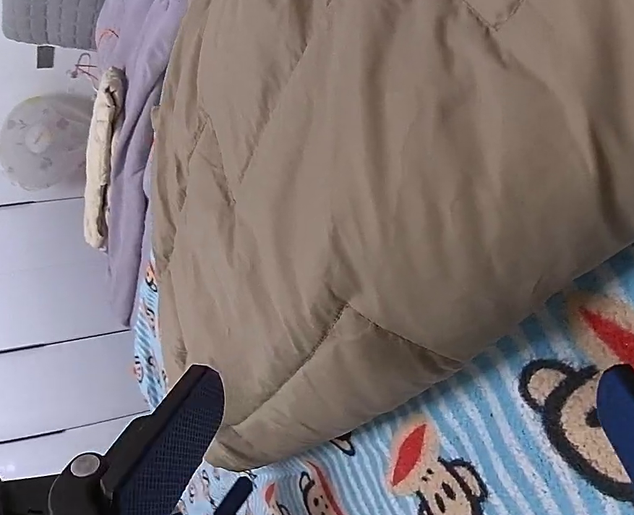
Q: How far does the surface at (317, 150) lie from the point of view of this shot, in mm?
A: ~119 mm
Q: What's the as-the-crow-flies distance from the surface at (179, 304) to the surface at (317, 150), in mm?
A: ~184 mm
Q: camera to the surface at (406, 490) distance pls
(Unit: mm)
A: ~236 mm
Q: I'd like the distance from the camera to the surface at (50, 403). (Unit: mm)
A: ~1562 mm
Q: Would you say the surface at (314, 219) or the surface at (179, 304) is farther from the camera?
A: The surface at (179, 304)
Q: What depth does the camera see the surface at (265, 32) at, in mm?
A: ~135 mm
